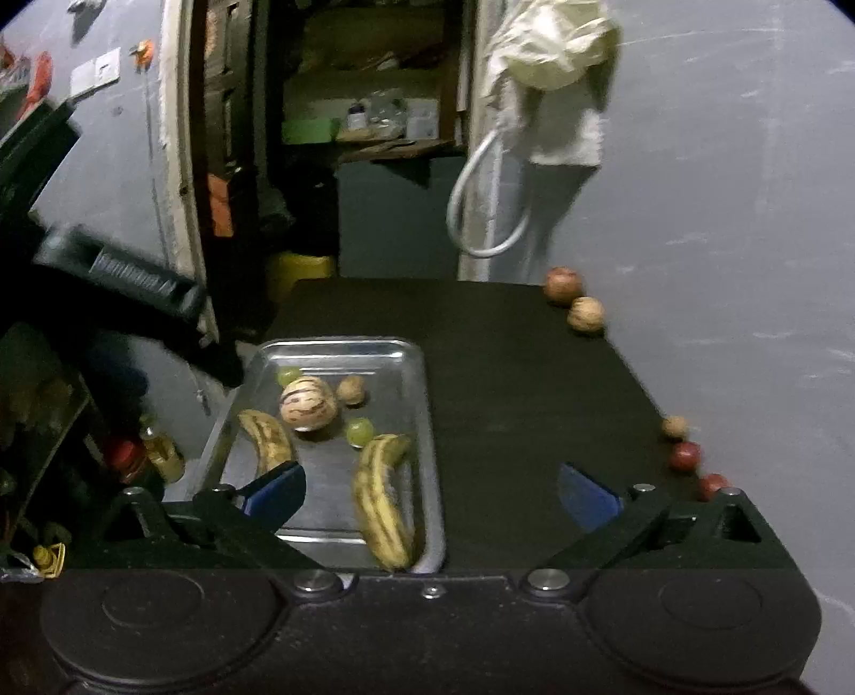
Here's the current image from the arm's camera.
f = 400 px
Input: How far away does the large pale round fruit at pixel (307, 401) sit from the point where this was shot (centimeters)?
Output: 33.9 centimeters
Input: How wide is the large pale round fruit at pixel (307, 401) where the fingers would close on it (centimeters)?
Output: 5.2 centimeters
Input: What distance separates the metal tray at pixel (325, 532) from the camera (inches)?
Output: 10.9 inches
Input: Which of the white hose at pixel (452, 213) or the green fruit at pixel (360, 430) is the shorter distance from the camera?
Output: the green fruit
